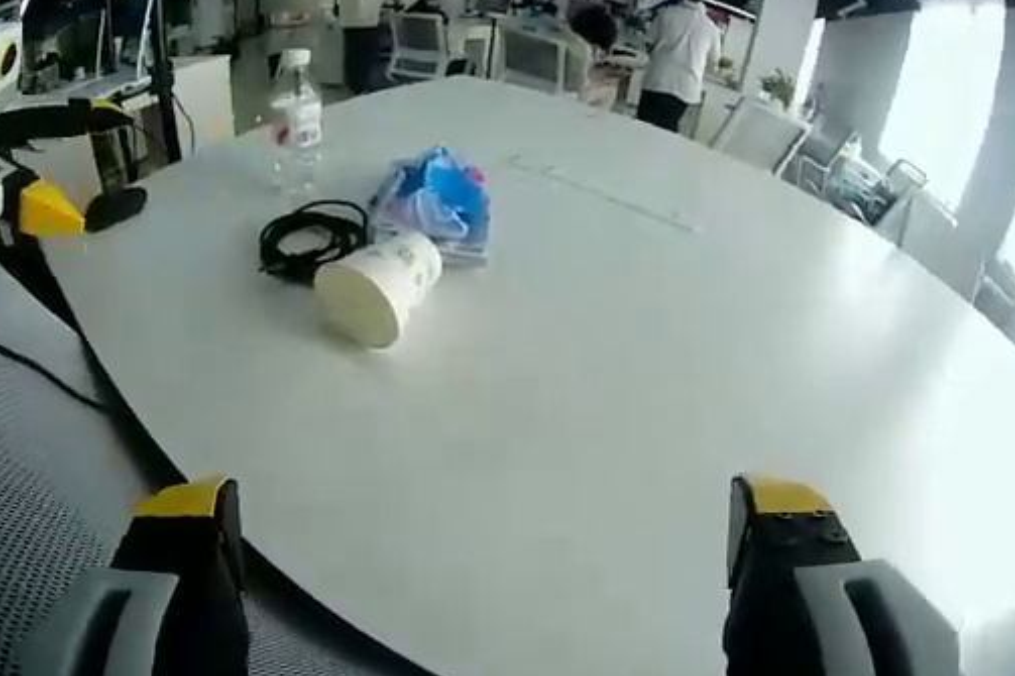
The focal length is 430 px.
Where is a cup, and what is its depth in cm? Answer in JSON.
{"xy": [368, 289], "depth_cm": 27.8}
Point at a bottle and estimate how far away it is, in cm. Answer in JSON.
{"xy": [297, 97], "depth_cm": 41.3}
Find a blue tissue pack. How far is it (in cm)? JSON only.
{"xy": [430, 196], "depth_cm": 39.1}
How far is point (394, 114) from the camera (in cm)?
77.0
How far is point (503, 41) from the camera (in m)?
2.167
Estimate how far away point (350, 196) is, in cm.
48.9
